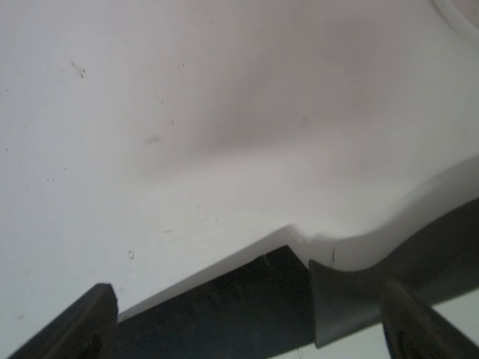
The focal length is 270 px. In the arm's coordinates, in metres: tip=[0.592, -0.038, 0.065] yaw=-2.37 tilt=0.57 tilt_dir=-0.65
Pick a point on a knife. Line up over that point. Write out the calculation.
Knife: pixel (275, 306)
Spot straight below the gripper: (255, 258)
Error right in the image ≈ 0.010 m
Error up in the image ≈ -0.022 m
Image right, in the arm's axes = (cos(yaw), sin(yaw)) = (cos(-2.37), sin(-2.37)) = (-0.717, -0.697)
Image up, in the arm's axes = (-sin(yaw), cos(yaw)) = (0.697, -0.717)
Move = error right × image right + error up × image up = 0.010 × (-0.717, -0.697) + (-0.022) × (0.697, -0.717) = (-0.023, 0.009) m
Target = tip + move = (0.592, -0.038) + (-0.023, 0.009) = (0.569, -0.029) m
Length of the move = √((-0.023)² + 0.009²) = 0.025 m
Lined up to begin with (within 0.02 m)? 0.025 ≥ 0.02, so no
